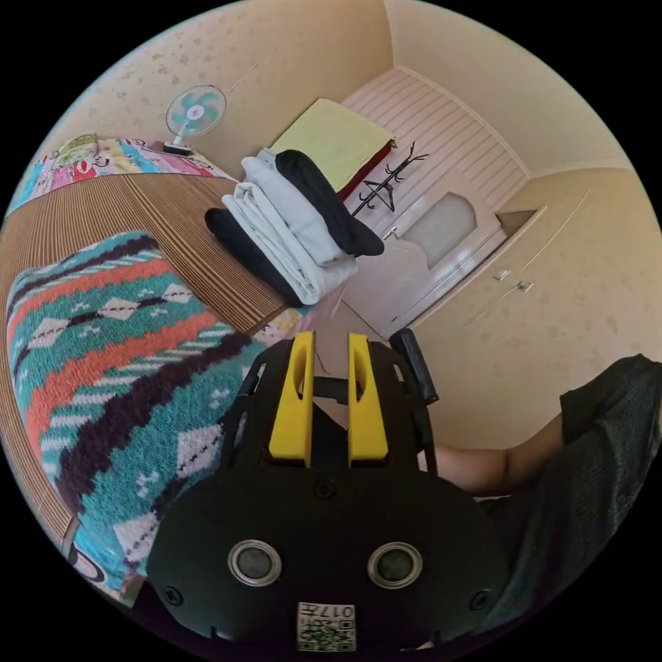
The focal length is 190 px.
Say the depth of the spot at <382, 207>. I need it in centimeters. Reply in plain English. The spot at <382, 207> sits about 208 cm away.
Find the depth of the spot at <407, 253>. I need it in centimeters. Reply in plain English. Roughly 234 cm from the viewpoint.
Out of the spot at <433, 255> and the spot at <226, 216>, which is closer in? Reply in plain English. The spot at <226, 216>.
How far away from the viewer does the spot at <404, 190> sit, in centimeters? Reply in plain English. Its depth is about 192 cm.
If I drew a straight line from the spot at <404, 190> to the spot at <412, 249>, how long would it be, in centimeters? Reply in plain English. About 79 cm.
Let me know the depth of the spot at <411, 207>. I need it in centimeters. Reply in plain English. I'd say 201 cm.
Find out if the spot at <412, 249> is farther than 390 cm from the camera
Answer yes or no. no
